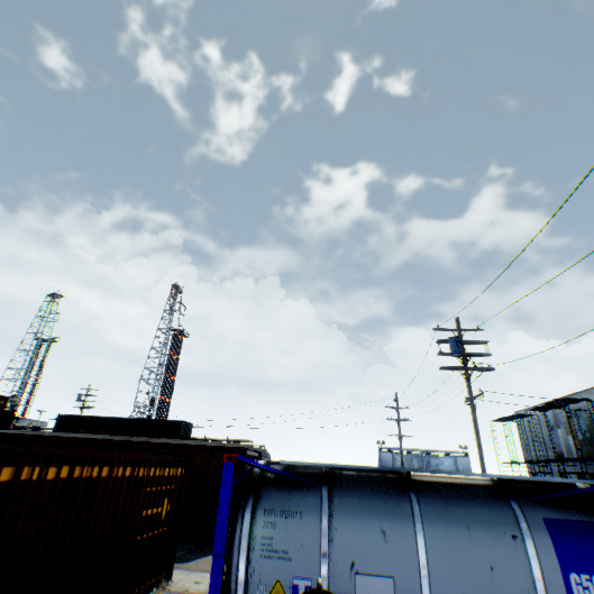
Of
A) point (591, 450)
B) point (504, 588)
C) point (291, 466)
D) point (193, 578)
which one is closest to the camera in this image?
point (504, 588)

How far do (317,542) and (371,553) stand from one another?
86 cm

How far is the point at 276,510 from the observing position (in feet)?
20.9

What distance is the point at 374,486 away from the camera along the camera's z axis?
667 cm

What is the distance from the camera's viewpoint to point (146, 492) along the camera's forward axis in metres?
8.60

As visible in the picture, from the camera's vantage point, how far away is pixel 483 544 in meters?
5.94

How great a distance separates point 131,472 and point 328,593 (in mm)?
5827

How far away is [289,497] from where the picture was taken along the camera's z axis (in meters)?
6.52

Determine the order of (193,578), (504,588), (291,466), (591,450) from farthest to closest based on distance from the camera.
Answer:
(591,450) > (193,578) > (291,466) > (504,588)

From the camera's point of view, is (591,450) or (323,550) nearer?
(323,550)

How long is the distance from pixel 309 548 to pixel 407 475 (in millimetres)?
2133

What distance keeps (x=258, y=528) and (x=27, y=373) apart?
9232 cm

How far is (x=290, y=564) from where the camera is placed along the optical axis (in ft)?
19.6

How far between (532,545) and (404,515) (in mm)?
1894

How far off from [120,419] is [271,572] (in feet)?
104

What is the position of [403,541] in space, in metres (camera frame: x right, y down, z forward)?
(1.68, 3.92, 6.02)

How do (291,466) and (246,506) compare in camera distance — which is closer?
(246,506)

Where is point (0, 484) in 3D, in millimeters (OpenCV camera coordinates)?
(-3947, 2497, 4724)

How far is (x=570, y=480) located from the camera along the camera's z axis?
633cm

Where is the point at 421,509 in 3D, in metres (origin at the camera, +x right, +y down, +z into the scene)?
(2.07, 3.57, 6.31)

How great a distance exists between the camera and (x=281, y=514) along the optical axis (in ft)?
20.8

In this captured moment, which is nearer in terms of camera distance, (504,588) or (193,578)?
(504,588)

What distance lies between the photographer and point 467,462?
161 feet
